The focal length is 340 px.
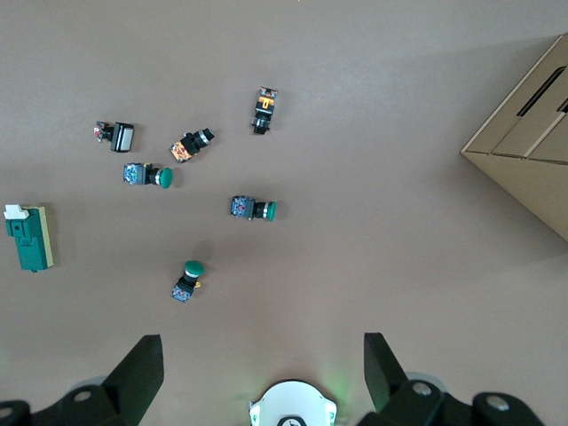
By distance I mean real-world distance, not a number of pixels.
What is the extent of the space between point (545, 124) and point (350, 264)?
0.381 m

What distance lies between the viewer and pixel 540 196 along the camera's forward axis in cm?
52.8

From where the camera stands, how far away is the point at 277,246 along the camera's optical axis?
0.667 m

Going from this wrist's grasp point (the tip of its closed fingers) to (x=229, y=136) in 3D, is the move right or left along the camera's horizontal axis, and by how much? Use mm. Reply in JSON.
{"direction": "left", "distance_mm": 91}

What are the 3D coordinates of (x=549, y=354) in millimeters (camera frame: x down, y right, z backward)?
(295, 555, -717)

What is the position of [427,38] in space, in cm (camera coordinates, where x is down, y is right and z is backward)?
(-29.7, 23.9, -57.5)

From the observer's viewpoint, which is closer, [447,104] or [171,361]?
[447,104]

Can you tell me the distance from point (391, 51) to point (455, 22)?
0.113 metres

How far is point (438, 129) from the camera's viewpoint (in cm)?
61.0

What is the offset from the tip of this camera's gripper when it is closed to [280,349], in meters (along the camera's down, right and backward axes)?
(0.225, 0.000, -0.559)

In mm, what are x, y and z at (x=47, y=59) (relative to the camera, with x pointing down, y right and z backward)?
(-269, -415, -591)

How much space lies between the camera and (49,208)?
25.76 inches

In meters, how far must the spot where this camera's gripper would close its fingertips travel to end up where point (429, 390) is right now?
0.082

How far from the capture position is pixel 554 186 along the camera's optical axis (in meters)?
0.452

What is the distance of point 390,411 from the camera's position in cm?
9.3

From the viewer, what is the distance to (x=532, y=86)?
21.49 inches

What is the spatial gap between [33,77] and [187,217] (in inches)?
14.21

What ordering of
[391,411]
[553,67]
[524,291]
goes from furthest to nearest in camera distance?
[524,291], [553,67], [391,411]

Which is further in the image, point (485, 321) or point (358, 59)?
point (485, 321)

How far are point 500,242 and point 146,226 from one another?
686 mm

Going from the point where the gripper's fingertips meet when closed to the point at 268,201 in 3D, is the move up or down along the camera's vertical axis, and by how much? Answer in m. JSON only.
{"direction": "up", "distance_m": 0.083}

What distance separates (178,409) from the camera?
76.3cm

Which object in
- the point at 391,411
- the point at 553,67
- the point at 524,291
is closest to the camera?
the point at 391,411

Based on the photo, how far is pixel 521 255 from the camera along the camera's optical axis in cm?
66.5

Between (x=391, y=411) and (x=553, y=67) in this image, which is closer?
(x=391, y=411)

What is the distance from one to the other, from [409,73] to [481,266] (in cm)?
39.6

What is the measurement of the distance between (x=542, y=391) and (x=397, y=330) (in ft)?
1.172
